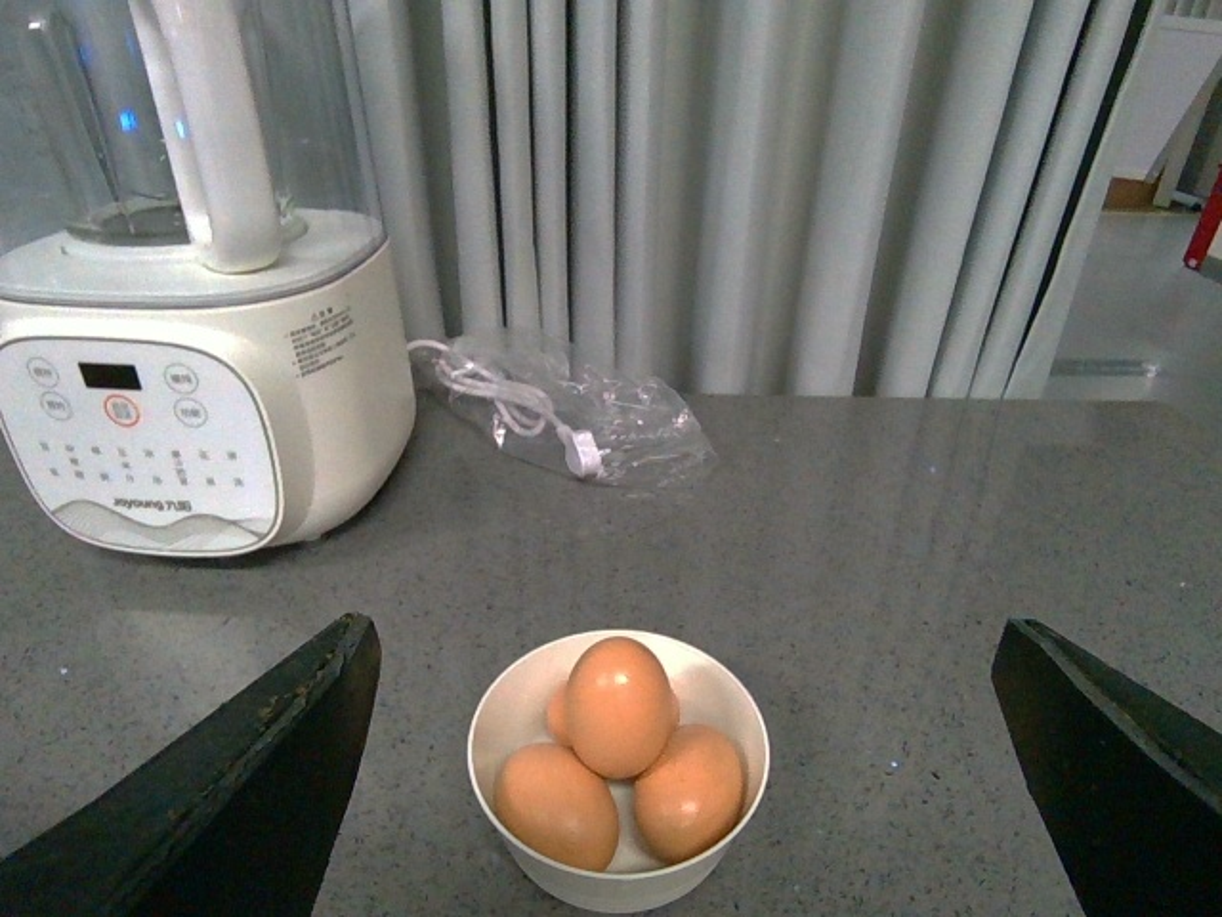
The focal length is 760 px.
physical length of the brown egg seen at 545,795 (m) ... 0.053
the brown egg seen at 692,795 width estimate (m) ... 0.037
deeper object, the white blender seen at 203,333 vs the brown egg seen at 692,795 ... white blender
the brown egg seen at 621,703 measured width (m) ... 0.045
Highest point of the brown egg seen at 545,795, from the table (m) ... 0.046
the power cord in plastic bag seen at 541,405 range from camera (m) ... 0.601
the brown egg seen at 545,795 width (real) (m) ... 0.034
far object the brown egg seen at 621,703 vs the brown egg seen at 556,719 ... brown egg seen at 556,719
